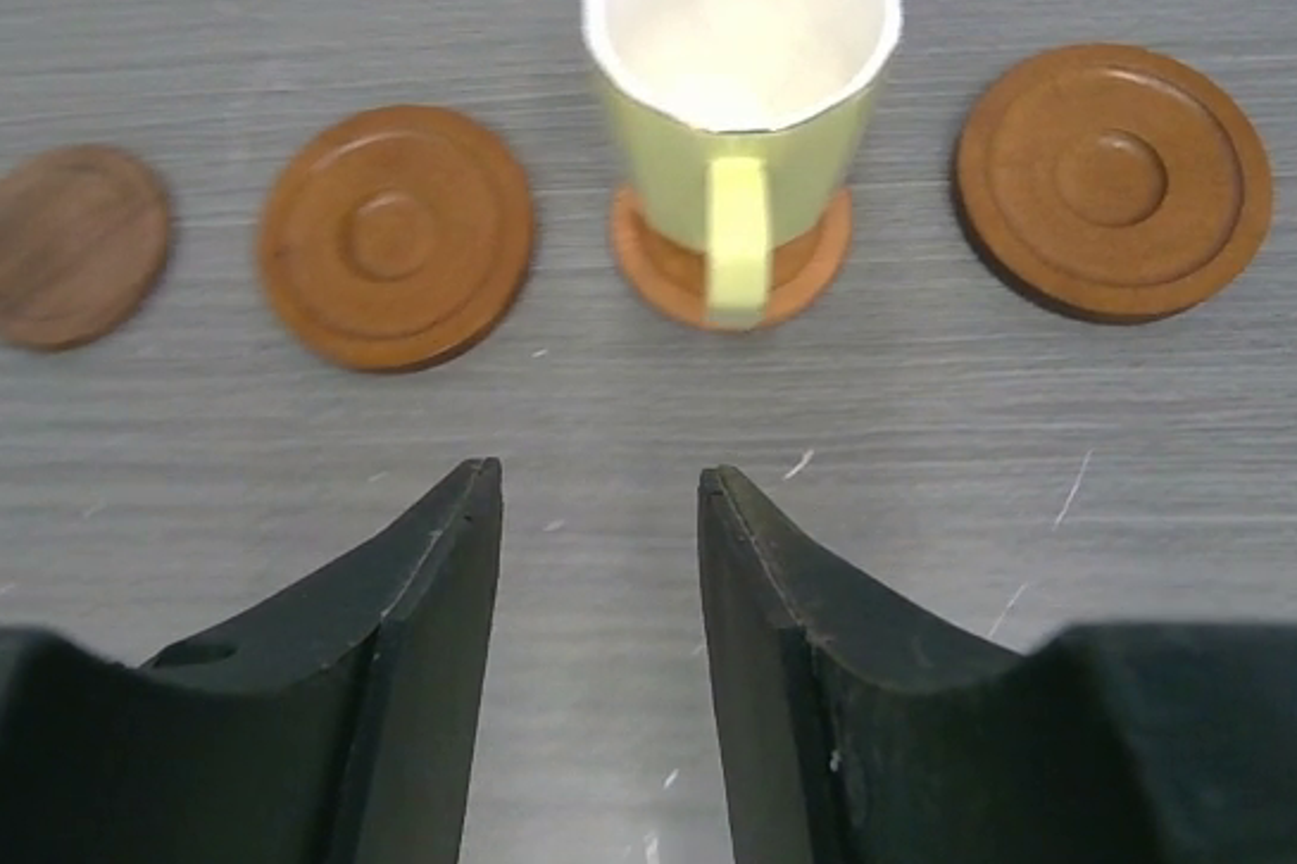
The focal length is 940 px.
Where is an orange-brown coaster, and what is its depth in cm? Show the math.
Pixel: (1112, 170)
Endpoints: (972, 113), (1255, 254)
Span in the image = sqrt((1255 - 972)^2 + (254 - 113)^2) = 316 px
Real span: about 10.8 cm
Distance = focal length * real span / span in the image = 940 * 10.8 / 316 = 32.1 cm
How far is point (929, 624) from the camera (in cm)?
8.1
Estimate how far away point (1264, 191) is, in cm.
32.7
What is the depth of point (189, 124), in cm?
39.3
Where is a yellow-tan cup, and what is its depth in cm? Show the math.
Pixel: (743, 8)
Endpoints: (584, 30), (856, 144)
Span in the image = sqrt((856 - 584)^2 + (144 - 30)^2) = 295 px
Real span: about 8.1 cm
Distance = focal length * real span / span in the image = 940 * 8.1 / 295 = 25.8 cm
